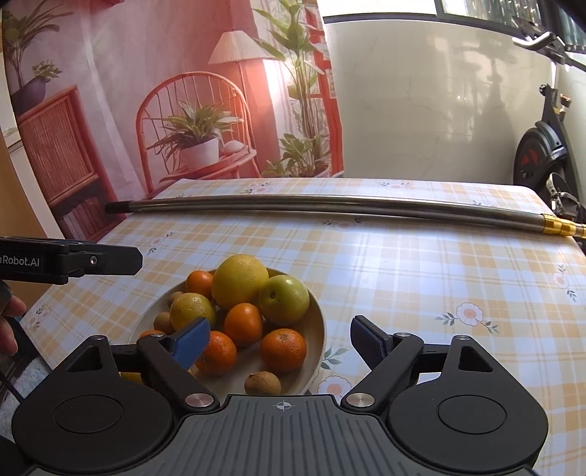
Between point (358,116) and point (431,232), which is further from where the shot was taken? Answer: Point (358,116).
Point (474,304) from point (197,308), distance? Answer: Approximately 0.277 metres.
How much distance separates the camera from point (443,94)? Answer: Approximately 0.995 metres.
